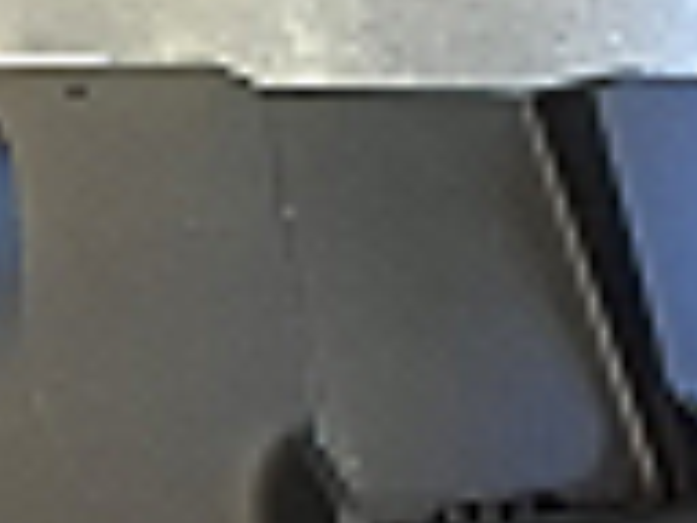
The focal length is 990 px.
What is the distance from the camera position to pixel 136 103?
0.477 meters

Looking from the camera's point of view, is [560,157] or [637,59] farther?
[637,59]

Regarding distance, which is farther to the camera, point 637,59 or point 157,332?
point 637,59

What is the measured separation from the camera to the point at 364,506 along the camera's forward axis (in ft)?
1.509

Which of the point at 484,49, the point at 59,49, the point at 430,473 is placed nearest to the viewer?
the point at 430,473

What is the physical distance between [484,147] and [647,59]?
0.453 metres

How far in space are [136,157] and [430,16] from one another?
494 millimetres

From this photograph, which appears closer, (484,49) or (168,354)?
(168,354)

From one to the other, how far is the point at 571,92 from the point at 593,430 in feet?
0.634

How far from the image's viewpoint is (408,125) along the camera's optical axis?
57.7 cm

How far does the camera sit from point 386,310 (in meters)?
0.512

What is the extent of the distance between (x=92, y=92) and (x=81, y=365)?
0.441 ft

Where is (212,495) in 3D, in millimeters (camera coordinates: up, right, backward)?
(-101, -59, -415)

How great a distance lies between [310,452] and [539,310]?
6.96 inches

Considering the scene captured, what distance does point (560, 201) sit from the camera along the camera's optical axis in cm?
57.4

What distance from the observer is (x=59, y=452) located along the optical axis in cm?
40.8

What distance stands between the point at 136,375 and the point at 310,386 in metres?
0.078

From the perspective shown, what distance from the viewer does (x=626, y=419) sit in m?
0.523

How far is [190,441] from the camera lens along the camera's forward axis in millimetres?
422

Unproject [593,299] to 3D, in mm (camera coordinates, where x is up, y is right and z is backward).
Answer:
(-21, 132, -547)

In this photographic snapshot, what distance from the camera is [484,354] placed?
0.518m

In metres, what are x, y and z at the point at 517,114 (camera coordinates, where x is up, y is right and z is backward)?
(0.086, 0.099, -0.602)

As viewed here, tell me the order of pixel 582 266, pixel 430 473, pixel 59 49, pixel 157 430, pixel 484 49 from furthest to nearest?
pixel 484 49 > pixel 59 49 > pixel 582 266 > pixel 430 473 > pixel 157 430
